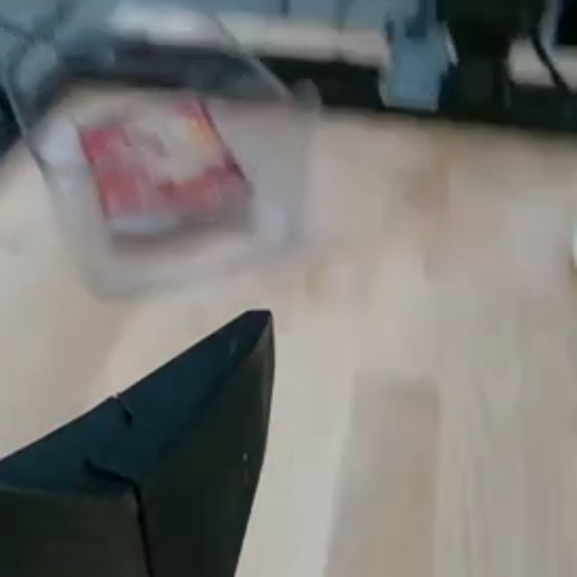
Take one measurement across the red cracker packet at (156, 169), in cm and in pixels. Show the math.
Actual span ≈ 9.0 cm
Opposite edges: (97, 189), (227, 147)
Span in the image = √((227 - 97)² + (189 - 147)²) = 137 px
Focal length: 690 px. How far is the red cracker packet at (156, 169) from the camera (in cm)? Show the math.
Distance = focal length × actual span / span in the image = 690 × 9.0 / 137 = 45.3 cm
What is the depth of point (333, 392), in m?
0.380
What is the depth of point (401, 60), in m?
0.651
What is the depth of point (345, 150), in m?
0.569
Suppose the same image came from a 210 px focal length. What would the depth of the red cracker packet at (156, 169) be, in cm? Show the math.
Distance = focal length × actual span / span in the image = 210 × 9.0 / 137 = 13.8 cm
